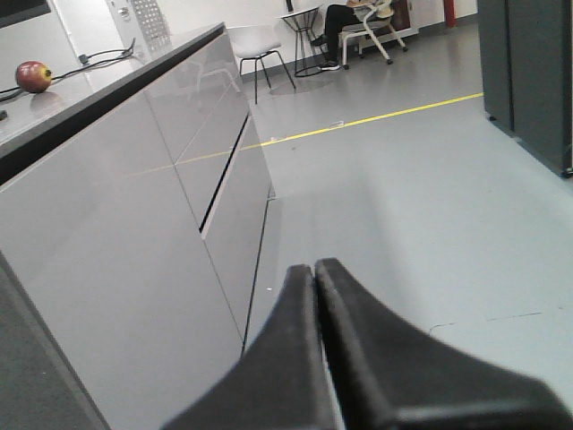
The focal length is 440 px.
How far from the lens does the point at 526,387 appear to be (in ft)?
0.197

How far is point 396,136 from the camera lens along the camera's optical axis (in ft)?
8.595

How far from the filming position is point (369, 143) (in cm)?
262.7

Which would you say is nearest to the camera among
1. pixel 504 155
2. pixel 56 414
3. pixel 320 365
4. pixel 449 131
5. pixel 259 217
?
pixel 320 365

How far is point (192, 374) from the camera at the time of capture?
883mm

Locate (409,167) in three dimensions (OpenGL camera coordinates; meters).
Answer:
(0.670, 0.145, -2.206)

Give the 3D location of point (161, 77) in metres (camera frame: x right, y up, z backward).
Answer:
(-0.274, 0.286, -1.066)

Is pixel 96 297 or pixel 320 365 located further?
pixel 96 297

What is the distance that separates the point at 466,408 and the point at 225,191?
1349 mm

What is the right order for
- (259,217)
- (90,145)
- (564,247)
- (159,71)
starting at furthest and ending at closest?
(259,217) → (564,247) → (159,71) → (90,145)

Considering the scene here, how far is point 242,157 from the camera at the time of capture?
1.736 m

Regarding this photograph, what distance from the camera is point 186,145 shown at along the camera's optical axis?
3.716ft

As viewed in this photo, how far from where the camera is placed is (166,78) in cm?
108.8

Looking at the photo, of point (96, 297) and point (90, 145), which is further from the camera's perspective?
point (90, 145)

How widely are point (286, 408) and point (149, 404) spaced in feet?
2.399

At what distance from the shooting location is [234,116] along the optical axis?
1.742 metres

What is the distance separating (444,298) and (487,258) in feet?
0.802

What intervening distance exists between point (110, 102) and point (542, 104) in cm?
174.9

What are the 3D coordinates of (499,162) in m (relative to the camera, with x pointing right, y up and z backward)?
(1.012, 0.152, -2.008)

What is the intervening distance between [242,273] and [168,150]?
1.750ft

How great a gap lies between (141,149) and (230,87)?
0.984 m

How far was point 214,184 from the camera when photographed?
1294 mm

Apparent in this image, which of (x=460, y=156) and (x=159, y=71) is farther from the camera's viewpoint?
(x=460, y=156)
